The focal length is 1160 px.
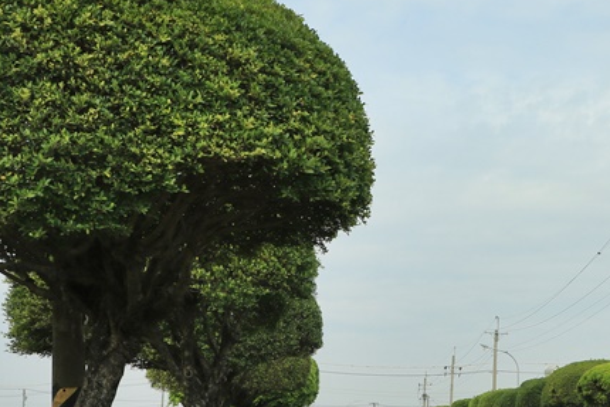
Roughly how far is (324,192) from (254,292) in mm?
9741

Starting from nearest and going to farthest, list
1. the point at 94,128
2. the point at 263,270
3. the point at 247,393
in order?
the point at 94,128 → the point at 263,270 → the point at 247,393

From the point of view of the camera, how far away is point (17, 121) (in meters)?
8.12

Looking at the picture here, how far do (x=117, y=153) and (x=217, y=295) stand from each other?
10188 millimetres

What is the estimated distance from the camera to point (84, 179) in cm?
818

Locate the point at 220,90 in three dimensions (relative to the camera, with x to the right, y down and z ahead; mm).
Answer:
(-611, -832, 8559)

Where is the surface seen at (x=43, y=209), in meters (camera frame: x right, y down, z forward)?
(-1.81, 0.04, 8.26)

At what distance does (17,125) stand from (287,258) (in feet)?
36.7

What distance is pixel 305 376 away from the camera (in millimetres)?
37725

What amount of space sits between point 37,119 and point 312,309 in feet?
65.9

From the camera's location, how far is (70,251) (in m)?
9.65

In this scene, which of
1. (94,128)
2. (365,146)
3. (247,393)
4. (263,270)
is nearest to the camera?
(94,128)

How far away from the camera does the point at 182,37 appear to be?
28.5 ft

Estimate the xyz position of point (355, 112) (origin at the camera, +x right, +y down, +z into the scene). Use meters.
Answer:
(0.43, -0.78, 9.86)

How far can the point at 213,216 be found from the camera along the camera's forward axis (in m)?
10.2

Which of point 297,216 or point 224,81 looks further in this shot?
point 297,216

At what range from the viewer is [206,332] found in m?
21.2

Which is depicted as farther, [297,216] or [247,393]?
[247,393]

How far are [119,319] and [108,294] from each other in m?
0.28

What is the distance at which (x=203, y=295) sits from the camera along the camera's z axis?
1821 centimetres

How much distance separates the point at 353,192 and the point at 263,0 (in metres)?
1.76

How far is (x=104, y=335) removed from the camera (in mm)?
10258

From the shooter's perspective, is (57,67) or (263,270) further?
(263,270)
